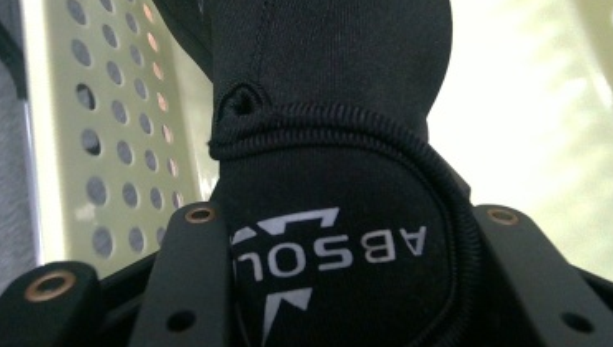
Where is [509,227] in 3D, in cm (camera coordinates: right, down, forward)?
(4.2, 1.1, 7.3)

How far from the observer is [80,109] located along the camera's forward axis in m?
0.110

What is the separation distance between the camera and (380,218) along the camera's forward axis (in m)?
0.065

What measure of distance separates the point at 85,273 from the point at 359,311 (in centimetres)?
4.7

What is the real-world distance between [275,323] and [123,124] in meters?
0.100

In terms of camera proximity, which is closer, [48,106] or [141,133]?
[48,106]

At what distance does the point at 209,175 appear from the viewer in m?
0.169

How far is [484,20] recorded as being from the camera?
174mm

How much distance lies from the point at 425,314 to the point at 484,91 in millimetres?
139

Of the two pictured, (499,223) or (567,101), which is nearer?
(499,223)

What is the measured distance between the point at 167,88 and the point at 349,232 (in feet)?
0.442

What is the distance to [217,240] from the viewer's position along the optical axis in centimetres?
7.1

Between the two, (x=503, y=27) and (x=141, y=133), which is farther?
(x=503, y=27)

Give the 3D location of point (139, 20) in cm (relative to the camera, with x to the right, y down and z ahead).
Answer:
(-7.4, -6.7, 15.7)

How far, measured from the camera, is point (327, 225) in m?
0.064

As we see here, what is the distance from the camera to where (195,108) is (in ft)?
0.573

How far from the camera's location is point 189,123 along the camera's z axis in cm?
17.4
